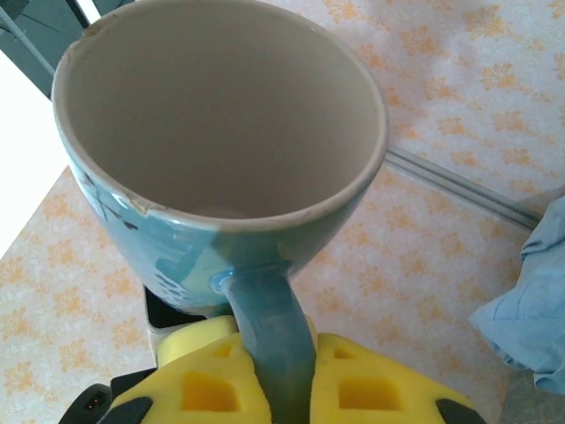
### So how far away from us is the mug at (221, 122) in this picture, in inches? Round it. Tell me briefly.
The range from the camera to the mug at (221, 122) is 6 in.

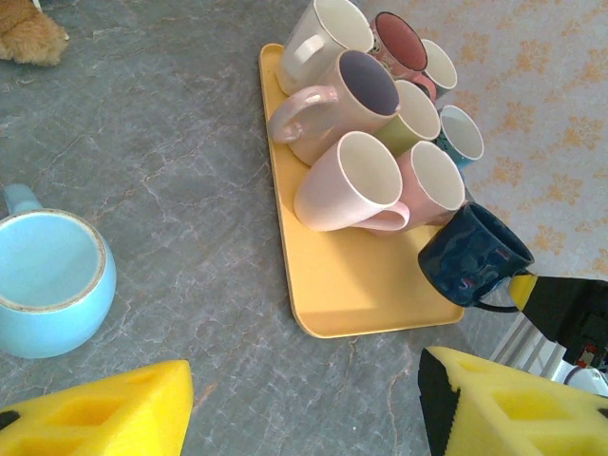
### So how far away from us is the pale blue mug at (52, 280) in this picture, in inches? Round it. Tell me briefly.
The range from the camera to the pale blue mug at (52, 280) is 8 in.

